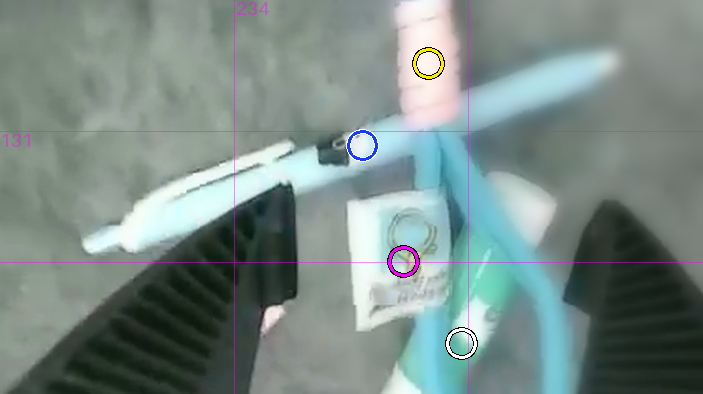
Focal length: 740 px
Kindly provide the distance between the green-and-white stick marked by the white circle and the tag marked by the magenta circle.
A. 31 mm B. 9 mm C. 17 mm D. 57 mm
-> A.
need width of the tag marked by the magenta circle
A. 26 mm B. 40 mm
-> A.
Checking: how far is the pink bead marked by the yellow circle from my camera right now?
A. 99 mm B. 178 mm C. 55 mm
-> B.
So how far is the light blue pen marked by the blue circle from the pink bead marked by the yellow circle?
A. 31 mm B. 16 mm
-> A.
